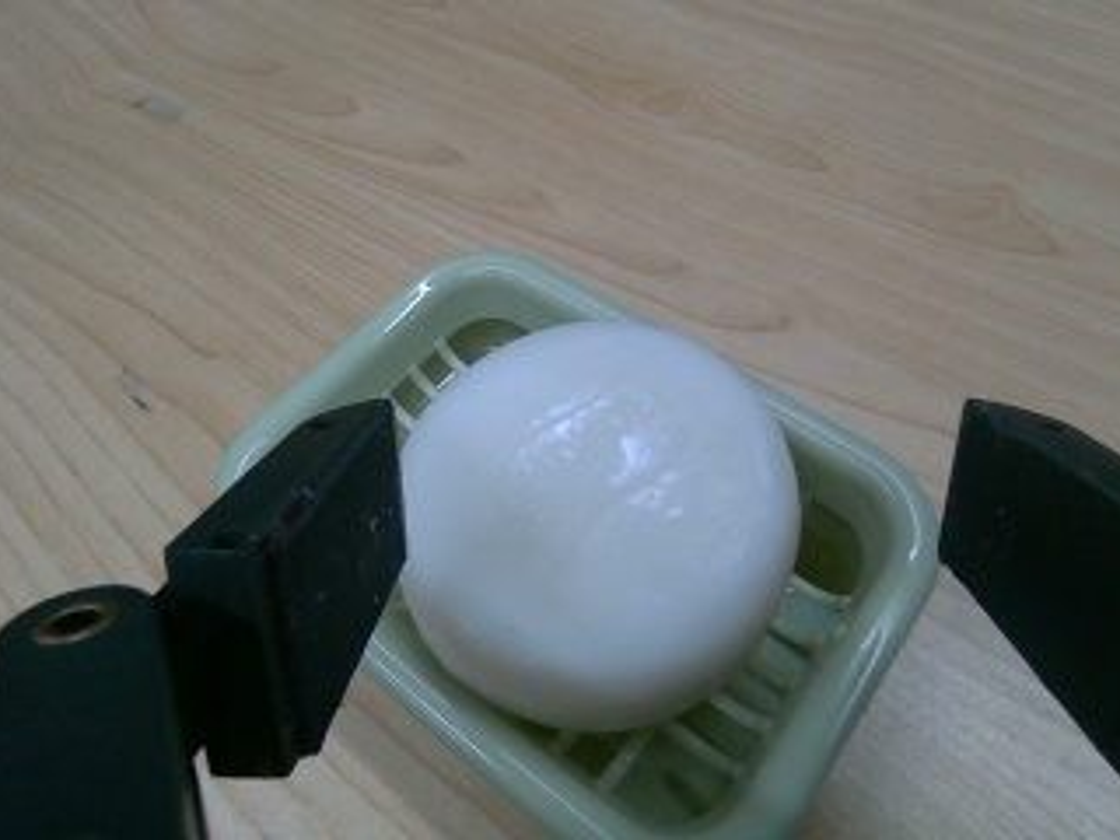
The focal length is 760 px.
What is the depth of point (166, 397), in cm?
19.6
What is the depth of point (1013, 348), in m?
0.187
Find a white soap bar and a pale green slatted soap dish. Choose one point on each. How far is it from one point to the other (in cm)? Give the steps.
White soap bar: at (600, 516), depth ~ 11.3 cm
Pale green slatted soap dish: at (852, 526), depth ~ 14.0 cm
Difference across the image ~ 4.7 cm
Depth difference = 14.0 - 11.3 = 2.7 cm
Straight-line distance = sqrt(difference across the image**2 + depth difference**2) = sqrt(4.7**2 + 2.7**2) = 5.4 cm
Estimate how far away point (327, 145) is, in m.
0.248
